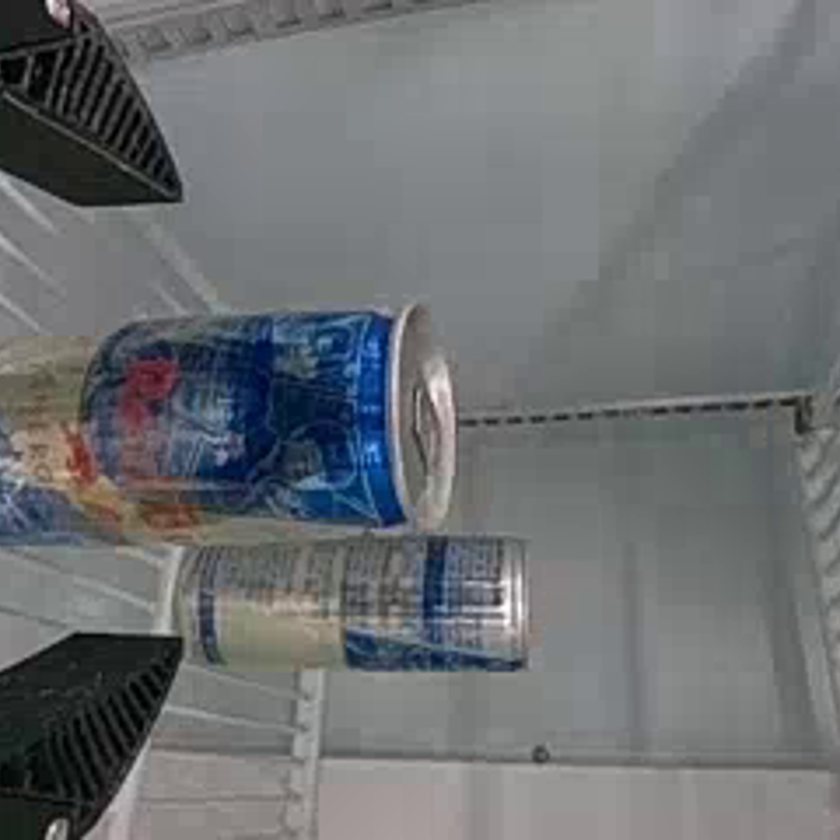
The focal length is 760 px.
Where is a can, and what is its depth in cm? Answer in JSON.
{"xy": [369, 603], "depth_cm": 28.0}
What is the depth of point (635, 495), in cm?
45.9
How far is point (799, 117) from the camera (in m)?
0.250
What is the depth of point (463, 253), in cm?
32.2
